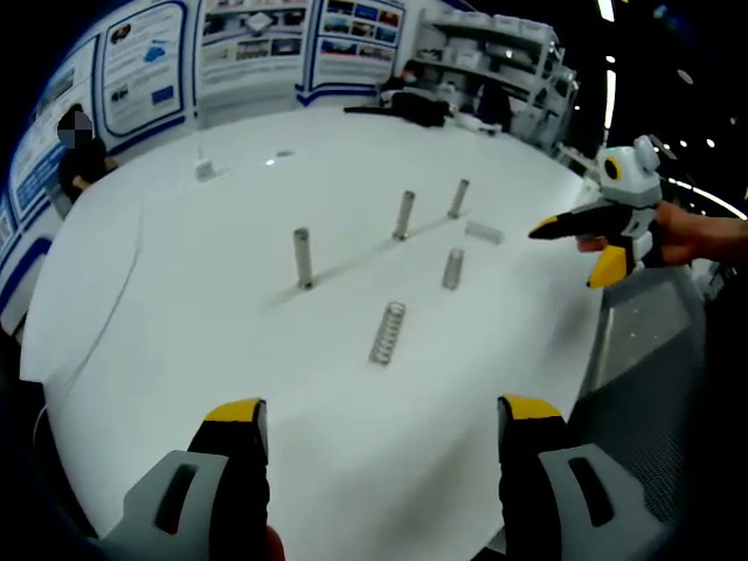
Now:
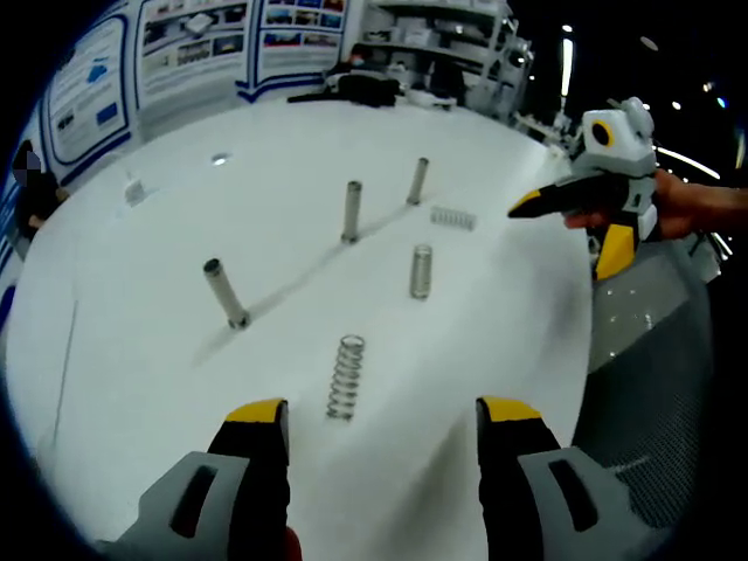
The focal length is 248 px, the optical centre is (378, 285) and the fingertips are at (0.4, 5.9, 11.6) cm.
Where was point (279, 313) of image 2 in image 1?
[340, 283]
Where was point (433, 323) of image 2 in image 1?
[458, 308]
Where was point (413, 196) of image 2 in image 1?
[453, 211]
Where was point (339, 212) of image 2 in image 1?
[392, 214]
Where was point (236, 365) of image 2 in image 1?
[300, 316]
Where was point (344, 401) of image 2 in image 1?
[383, 352]
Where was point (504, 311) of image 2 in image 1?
[517, 310]
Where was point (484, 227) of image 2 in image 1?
[509, 243]
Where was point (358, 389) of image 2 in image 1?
[395, 345]
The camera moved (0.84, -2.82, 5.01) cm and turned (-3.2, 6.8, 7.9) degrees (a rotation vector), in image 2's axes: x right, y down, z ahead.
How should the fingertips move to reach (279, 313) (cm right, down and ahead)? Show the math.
In image 1: (340, 283)
Lens distortion: too large to triangulate
Depth ≈ 16.7 cm
Right of the camera ≈ -7.0 cm
Down from the camera ≈ 2.0 cm
Offset = (right, down, depth) − fingertips = (-7.0, 2.0, 16.7) − (0.4, 5.9, 11.6) = (-7.4, -3.9, 5.1) cm
Between the fingers? no
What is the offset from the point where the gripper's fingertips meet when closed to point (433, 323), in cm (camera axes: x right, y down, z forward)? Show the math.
In image 1: (458, 308)
Lens distortion: small
Without the rotation = (458, 308) rotated by (3.2, -6.8, -7.9) degrees = (428, 285)
Disparity in y = 285 − 323 = -38 px
Pixels from centre = 285 − 285 = 0 px
Depth = (focal length × move down − pixels from centre × move ahead) / disparity = (248 × (-2.82) − 0 × 5.01) / (-38) = (-699.36 − 0) / (-38) = -699.36 / (-38) = 18.4 cm
Right of the camera = (x − centre x) × depth / focal length = (433 − 378) × 18.4 / 248 = 4.1 cm
Down from the camera = (y − centre y) × depth / focal length = (323 − 285) × 18.4 / 248 = 2.8 cm
Offset = (right, down, depth) − fingertips = (4.1, 2.8, 18.4) − (0.4, 5.9, 11.6) = (3.7, -3.1, 6.8) cm
Between the fingers? no
